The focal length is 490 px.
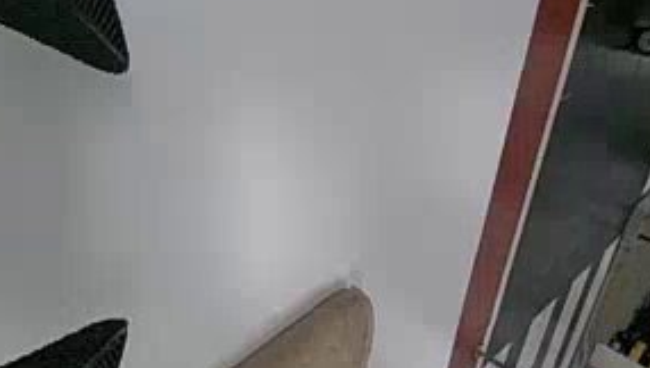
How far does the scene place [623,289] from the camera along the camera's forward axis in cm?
671.8

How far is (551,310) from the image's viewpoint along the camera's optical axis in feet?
15.12

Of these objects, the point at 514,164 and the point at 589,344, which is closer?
the point at 514,164

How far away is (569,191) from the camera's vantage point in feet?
12.12

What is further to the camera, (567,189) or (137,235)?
(567,189)

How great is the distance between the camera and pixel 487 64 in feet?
1.50

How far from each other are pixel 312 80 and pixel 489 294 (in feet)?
10.65

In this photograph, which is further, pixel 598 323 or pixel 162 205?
pixel 598 323

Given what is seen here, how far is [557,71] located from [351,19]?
2761 millimetres

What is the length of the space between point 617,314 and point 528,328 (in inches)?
155.86

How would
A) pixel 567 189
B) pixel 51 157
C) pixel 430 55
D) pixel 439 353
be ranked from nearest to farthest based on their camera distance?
pixel 51 157 → pixel 430 55 → pixel 439 353 → pixel 567 189

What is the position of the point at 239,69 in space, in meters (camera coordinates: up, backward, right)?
(0.063, -0.270, -0.047)

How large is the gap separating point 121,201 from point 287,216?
4.73 inches

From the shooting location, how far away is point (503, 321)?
3.69 m

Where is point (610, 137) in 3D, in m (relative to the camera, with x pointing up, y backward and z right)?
(0.377, -3.979, 2.307)

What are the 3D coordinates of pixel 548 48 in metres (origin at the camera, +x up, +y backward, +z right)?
(0.691, -2.526, 1.144)

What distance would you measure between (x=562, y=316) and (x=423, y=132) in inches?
211.47

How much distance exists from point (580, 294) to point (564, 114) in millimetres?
2994

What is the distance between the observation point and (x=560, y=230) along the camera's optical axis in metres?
3.91

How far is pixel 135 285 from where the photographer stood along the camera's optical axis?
0.27 metres

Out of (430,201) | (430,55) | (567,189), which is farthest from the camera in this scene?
(567,189)

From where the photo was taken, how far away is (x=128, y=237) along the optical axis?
259mm

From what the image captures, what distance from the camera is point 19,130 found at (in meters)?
0.21
